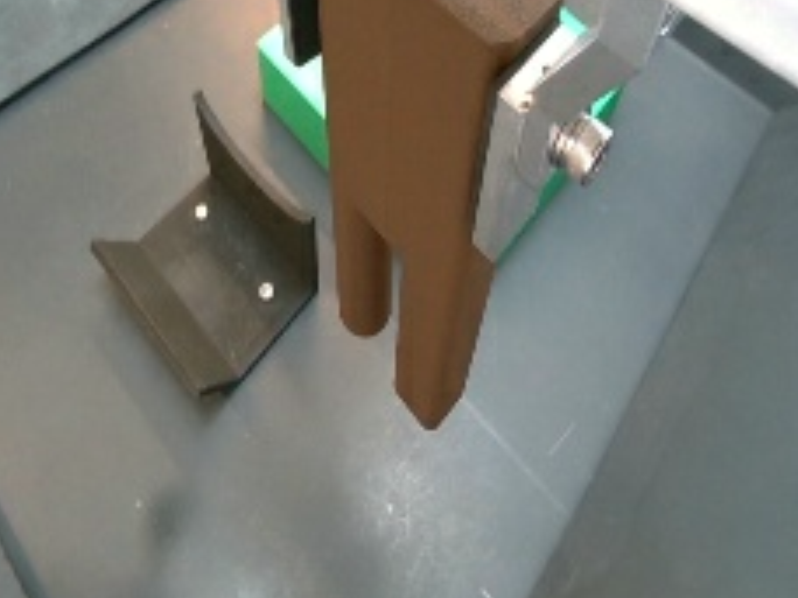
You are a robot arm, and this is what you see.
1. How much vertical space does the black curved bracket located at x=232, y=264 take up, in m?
~0.057 meters
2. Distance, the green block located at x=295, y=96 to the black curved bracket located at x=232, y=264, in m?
~0.113 meters
